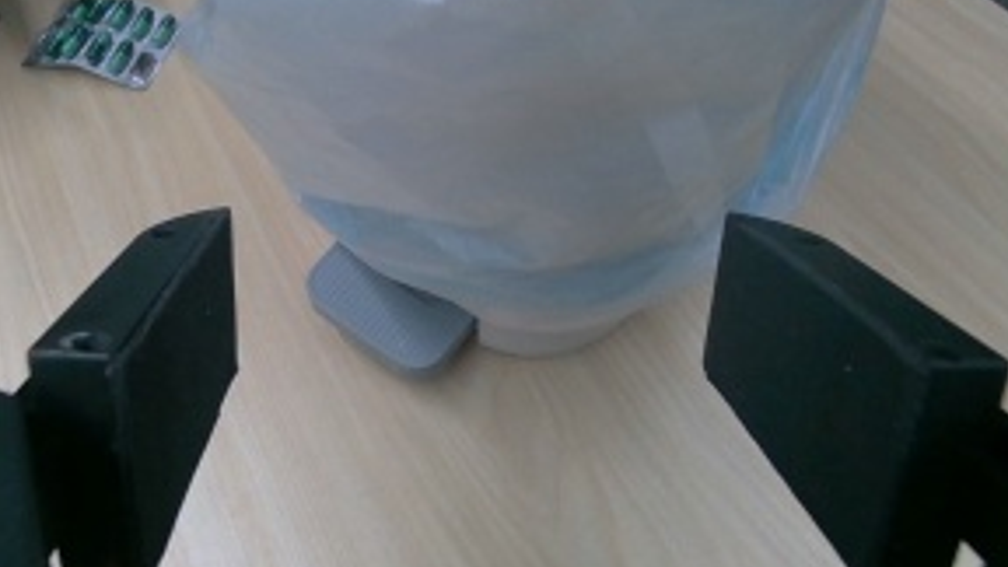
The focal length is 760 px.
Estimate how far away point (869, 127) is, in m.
0.375
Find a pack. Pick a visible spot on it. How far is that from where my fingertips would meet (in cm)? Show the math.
Where the fingertips would meet: at (457, 247), depth ≈ 11.2 cm
Pack: at (103, 40), depth ≈ 42.5 cm
Forward = object depth − fingertip depth = 42.5 − 11.2 = 31.3 cm
Right of the fingertips ≈ -17.4 cm
Down from the fingertips ≈ -9.7 cm
Distance = √(forward² + right² + down²) = √(31.3² + (-17.4)² + (-9.7)²) = 37.1 cm
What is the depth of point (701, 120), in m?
0.161
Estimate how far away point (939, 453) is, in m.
0.068
